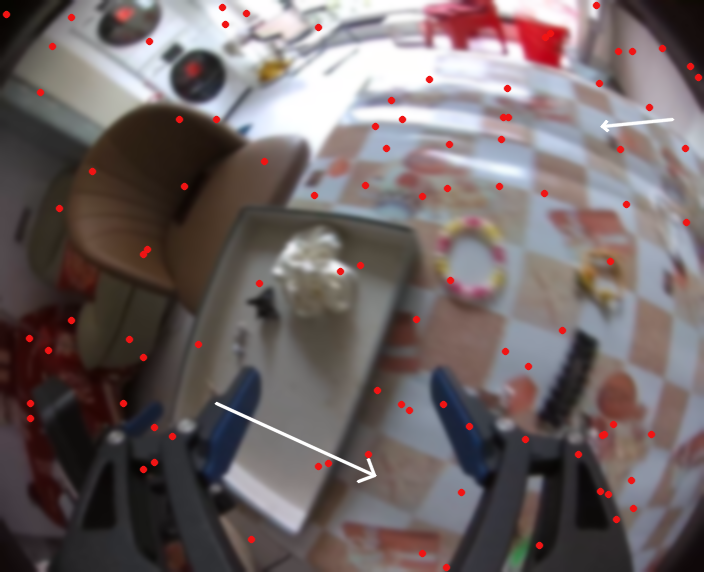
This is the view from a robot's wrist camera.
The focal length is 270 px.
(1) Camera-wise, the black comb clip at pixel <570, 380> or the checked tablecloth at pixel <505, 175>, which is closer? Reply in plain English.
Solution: Between the black comb clip at pixel <570, 380> and the checked tablecloth at pixel <505, 175>, the lens is nearest to the black comb clip.
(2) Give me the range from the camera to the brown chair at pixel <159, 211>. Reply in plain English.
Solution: Along the camera's viewing axis, the brown chair at pixel <159, 211> is 66.7 cm out.
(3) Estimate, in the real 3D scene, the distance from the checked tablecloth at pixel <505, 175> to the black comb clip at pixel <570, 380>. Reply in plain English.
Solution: The distance from the checked tablecloth at pixel <505, 175> to the black comb clip at pixel <570, 380> is 19.8 cm.
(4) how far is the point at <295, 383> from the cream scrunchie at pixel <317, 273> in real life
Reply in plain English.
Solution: Straight-line distance, the cream scrunchie at pixel <317, 273> to the point at <295, 383>: 10.6 cm.
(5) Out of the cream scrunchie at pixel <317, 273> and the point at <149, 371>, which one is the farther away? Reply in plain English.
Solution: Comparing the point at <149, 371> and the cream scrunchie at pixel <317, 273>, the more distant object is the point at <149, 371>.
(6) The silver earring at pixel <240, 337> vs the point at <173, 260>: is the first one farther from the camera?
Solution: No
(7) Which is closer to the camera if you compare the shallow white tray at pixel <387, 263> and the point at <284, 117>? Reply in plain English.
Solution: Between the point at <284, 117> and the shallow white tray at pixel <387, 263>, the nearer to the camera turns out to be the shallow white tray at pixel <387, 263>.
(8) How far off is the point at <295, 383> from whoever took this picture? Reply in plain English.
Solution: The depth of the point at <295, 383> is 24.5 cm.
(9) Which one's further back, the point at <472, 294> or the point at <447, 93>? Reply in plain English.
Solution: When the point at <472, 294> and the point at <447, 93> are compared by camera distance, the farther is the point at <447, 93>.
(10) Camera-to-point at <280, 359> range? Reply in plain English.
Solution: The depth of the point at <280, 359> is 25.7 cm.
